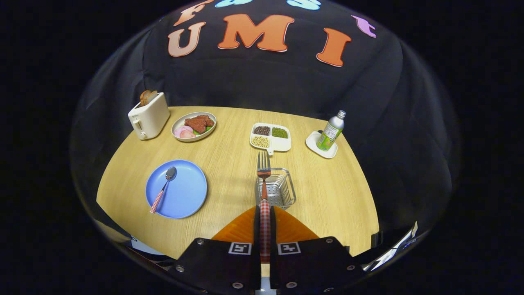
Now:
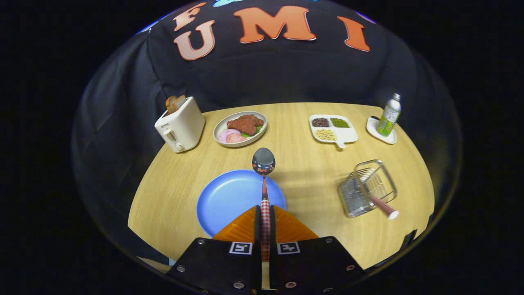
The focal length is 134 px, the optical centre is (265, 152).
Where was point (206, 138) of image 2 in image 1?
[166, 131]
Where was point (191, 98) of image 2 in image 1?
[162, 94]
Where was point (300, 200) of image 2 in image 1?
[221, 191]
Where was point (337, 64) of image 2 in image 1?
[301, 78]
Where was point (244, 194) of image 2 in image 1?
[181, 180]
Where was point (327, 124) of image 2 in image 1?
[267, 133]
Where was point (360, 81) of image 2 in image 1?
[320, 97]
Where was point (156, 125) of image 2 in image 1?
[129, 114]
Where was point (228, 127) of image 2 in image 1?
[185, 123]
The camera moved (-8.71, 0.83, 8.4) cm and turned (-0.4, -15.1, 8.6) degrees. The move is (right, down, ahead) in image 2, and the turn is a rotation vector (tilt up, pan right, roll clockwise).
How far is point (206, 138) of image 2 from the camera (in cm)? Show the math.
Match in image 1: (166, 131)
Lens distortion: too large to triangulate
Depth ≈ 49.9 cm
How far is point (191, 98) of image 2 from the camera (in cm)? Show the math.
Match in image 1: (162, 94)
Lens distortion: too large to triangulate
Depth ≈ 45.6 cm
